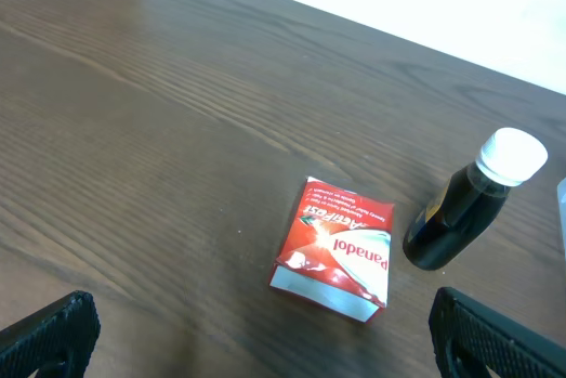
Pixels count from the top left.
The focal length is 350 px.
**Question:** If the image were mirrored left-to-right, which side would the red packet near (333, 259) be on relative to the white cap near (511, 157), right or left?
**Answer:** Right

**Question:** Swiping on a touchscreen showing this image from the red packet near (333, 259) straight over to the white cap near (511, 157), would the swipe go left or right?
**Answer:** Right

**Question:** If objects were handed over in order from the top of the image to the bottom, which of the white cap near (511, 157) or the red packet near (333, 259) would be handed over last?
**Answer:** The red packet

